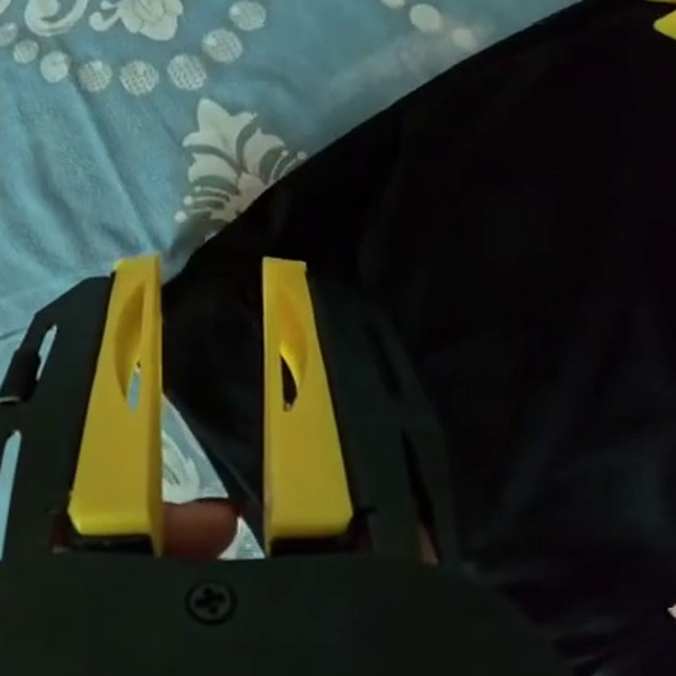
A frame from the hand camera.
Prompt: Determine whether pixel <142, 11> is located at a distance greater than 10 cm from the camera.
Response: yes

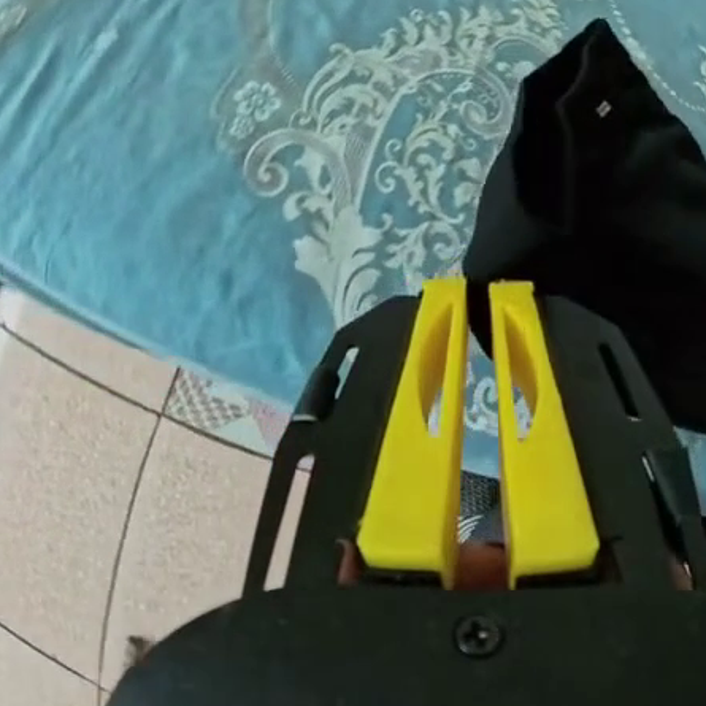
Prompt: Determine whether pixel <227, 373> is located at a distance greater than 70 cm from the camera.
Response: no

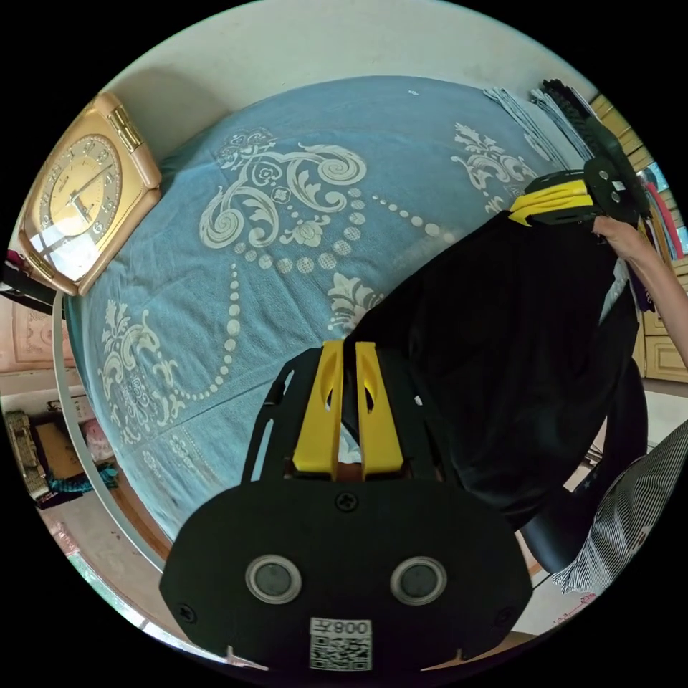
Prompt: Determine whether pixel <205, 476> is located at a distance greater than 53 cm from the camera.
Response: no

